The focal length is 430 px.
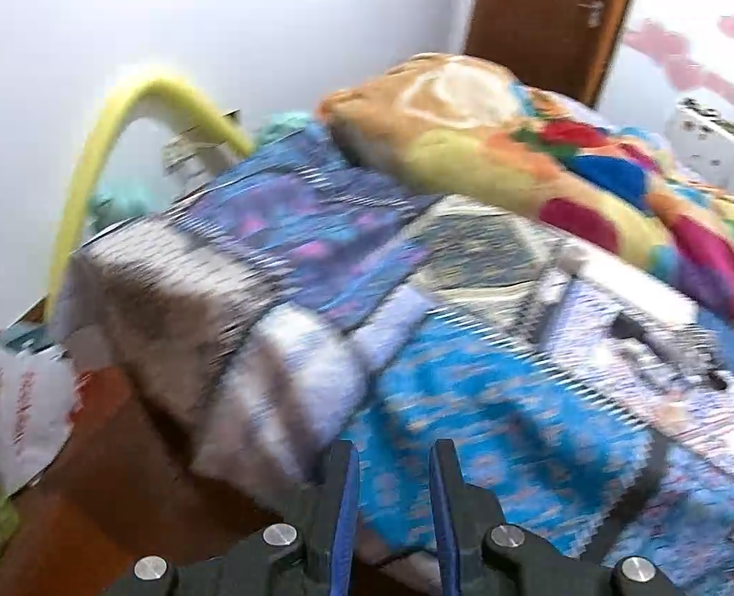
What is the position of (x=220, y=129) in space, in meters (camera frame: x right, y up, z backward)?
(-0.448, 0.521, -1.185)

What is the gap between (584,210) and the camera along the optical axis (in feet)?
1.920

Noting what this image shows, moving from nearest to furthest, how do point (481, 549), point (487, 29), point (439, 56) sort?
point (481, 549), point (439, 56), point (487, 29)

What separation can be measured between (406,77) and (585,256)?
51.7 cm

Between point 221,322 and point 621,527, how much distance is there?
16.04 inches

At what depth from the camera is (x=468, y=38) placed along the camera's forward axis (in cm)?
252.0

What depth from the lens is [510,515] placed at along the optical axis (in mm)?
324

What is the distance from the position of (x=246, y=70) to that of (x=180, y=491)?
1.240 meters

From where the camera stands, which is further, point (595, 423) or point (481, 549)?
point (595, 423)

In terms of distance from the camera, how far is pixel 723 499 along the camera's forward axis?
0.272 m

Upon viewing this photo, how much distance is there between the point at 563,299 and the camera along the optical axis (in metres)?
0.457

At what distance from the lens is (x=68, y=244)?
86.7 cm

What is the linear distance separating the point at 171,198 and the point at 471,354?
3.744 ft

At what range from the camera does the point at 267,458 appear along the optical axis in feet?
1.171

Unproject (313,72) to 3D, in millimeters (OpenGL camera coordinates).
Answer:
(-224, 916, -1558)

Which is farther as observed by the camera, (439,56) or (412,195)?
(439,56)

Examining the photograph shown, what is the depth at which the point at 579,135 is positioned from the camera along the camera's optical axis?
2.447 feet
